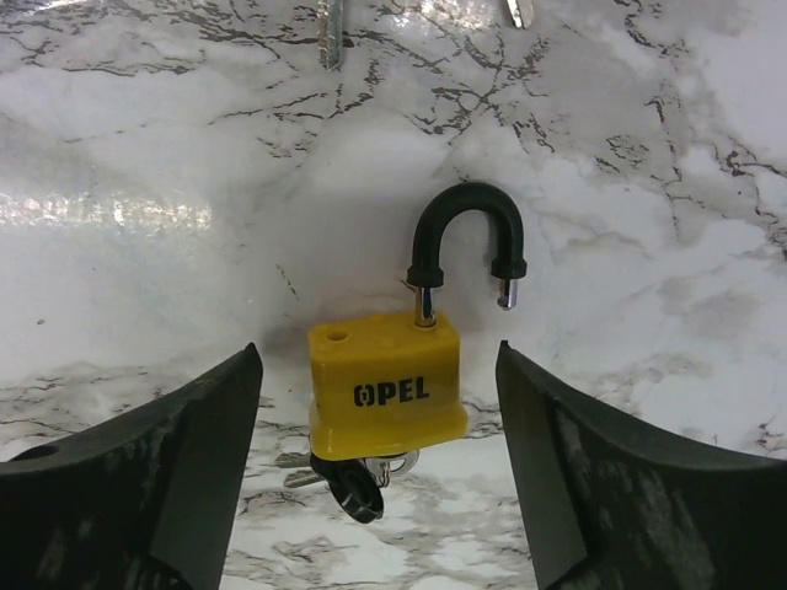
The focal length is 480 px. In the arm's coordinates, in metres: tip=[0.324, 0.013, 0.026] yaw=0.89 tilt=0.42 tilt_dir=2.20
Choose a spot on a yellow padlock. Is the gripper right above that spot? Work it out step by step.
Yellow padlock: pixel (384, 381)
Going straight down, the gripper lands at: (377, 361)
Error right in the picture ≈ 0.001 m
Error up in the picture ≈ 0.002 m
Picture right, in the arm's axes = (cos(yaw), sin(yaw)) = (cos(0.89), sin(0.89)) = (0.629, 0.777)
Picture up, in the arm's axes = (-sin(yaw), cos(yaw)) = (-0.777, 0.629)
Move = error right × picture right + error up × picture up = 0.001 × (0.629, 0.777) + 0.002 × (-0.777, 0.629) = (-0.001, 0.002) m
Target = tip + move = (0.324, 0.013) + (-0.001, 0.002) = (0.323, 0.015) m
Distance to move = √((-0.001)² + 0.002²) = 0.002 m
Lined up (within 0.02 m)? 0.002 < 0.02, so yes
